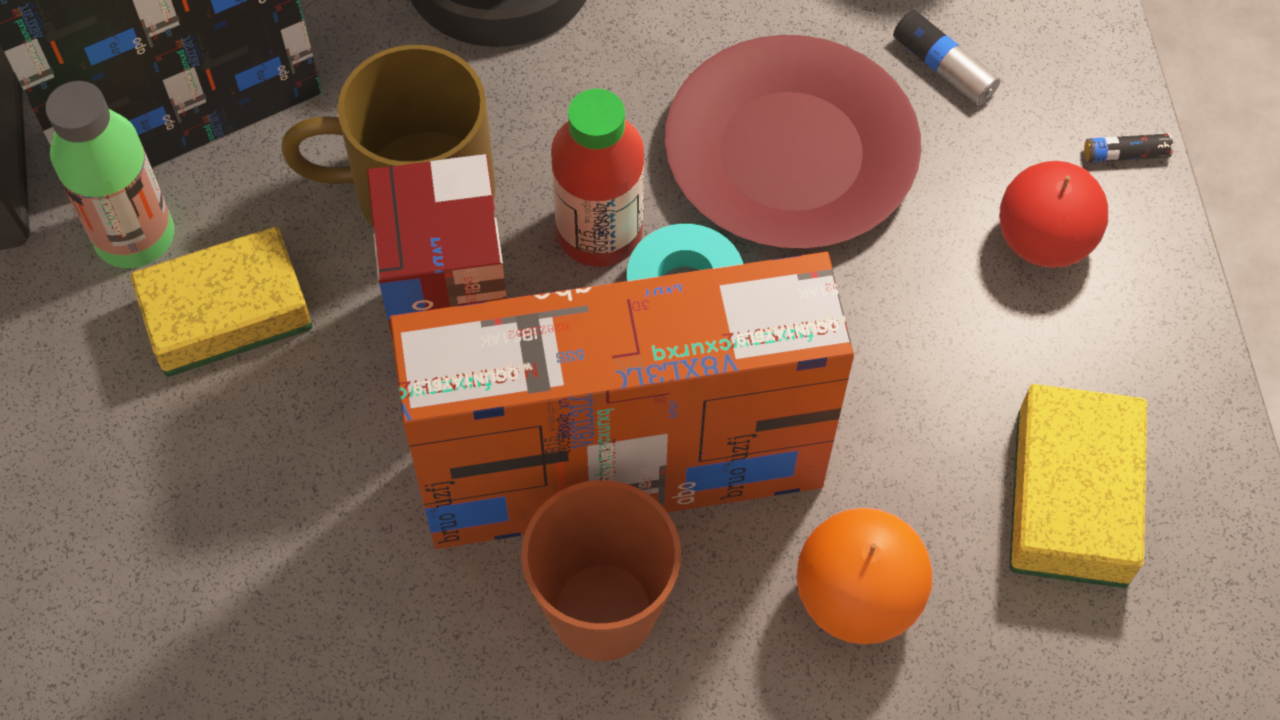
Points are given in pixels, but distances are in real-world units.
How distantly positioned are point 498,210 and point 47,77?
0.26 metres

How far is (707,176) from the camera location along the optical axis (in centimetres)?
108.4

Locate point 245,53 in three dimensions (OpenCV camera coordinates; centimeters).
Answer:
(-22.5, -17.5, 105.6)

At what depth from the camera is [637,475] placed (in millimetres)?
946

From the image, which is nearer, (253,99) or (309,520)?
(309,520)

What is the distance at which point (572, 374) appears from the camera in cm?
85.8

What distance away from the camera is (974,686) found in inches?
37.55

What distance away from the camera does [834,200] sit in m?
1.08

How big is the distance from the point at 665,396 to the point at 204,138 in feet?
1.26

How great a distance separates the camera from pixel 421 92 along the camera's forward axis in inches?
42.10

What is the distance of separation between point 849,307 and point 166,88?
407mm

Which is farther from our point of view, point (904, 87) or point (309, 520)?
point (904, 87)

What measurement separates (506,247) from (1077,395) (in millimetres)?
334

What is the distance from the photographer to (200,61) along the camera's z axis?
1.04 m

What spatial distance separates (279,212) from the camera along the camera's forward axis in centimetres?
108.3

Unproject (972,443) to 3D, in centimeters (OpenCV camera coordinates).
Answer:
(18.3, 4.6, 101.8)

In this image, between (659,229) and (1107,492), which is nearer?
(1107,492)

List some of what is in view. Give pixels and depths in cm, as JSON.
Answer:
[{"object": "box", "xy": [435, 235], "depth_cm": 93.3}]
